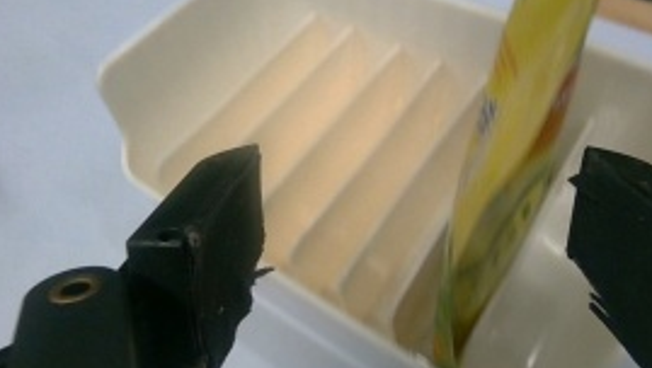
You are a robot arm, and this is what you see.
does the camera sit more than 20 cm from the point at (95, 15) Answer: Yes
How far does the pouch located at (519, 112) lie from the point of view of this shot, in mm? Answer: 140 mm
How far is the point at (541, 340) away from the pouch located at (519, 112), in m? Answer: 0.141 m
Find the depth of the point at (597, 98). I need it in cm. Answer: 22.2 cm
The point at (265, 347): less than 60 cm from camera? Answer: Yes
